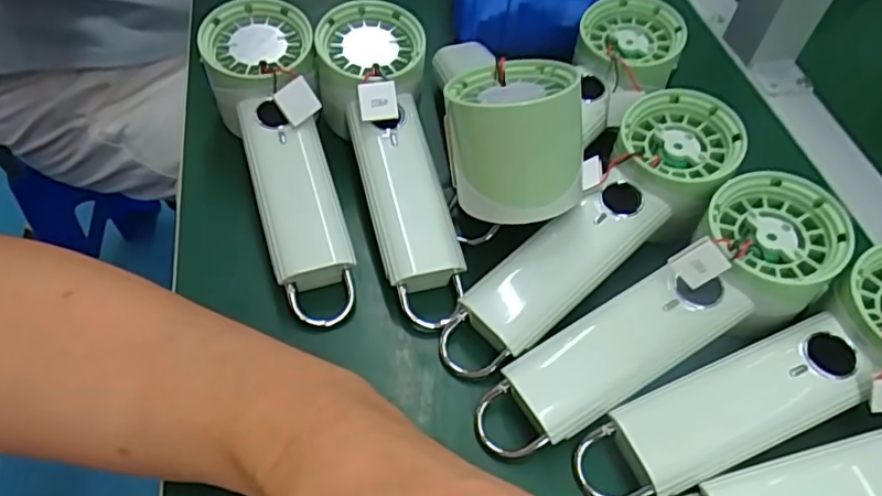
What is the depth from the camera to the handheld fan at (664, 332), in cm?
28.5
